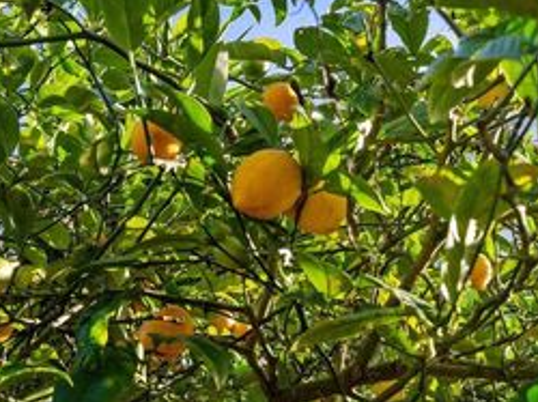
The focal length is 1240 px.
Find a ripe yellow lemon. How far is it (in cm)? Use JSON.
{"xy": [267, 183], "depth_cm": 106.4}
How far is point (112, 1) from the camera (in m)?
1.029
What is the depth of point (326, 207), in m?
1.130
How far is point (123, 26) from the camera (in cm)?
104.1
